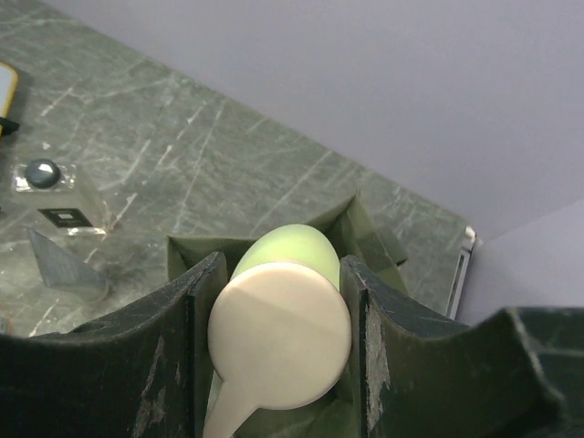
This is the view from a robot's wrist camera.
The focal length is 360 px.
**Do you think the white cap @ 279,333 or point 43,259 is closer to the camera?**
The white cap @ 279,333, it seems.

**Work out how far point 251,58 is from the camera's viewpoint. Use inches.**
Point 251,58 sits about 24.9 in away.

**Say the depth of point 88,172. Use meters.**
Close to 0.623 m.

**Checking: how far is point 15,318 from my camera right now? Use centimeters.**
It's 52.0 cm away.

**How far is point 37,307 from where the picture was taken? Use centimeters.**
Roughly 53.2 cm from the viewpoint.

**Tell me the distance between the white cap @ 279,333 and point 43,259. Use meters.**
About 0.387 m apart.

